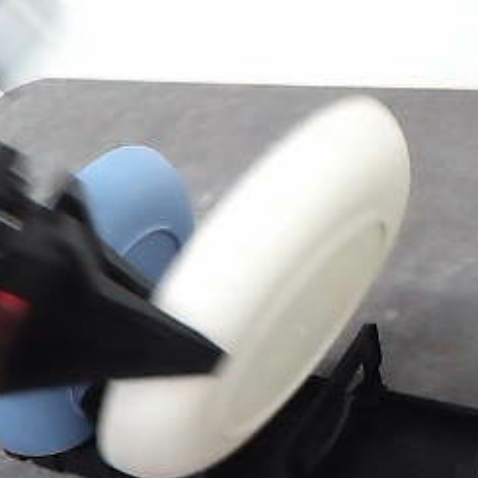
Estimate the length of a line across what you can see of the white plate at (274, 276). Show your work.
True size ≈ 17.8 cm
Edge pixels: (129, 473), (391, 113)
Size in pixels = √((391 − 129)² + (473 − 113)²) = 445 px
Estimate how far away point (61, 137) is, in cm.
96.8
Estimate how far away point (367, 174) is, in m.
0.331
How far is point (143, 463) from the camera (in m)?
0.359
